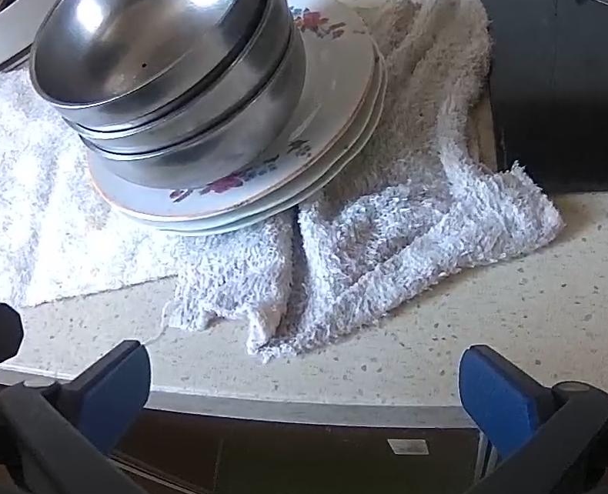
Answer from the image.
In this image, the depth of point column 593, row 32 is roughly 12 in.
In this image, the depth of point column 488, row 235 is roughly 10 in.
In this image, the depth of point column 189, row 295 is roughly 11 in.
In this image, the depth of point column 128, row 128 is roughly 9 in.
In this image, the depth of point column 141, row 48 is roughly 10 in.
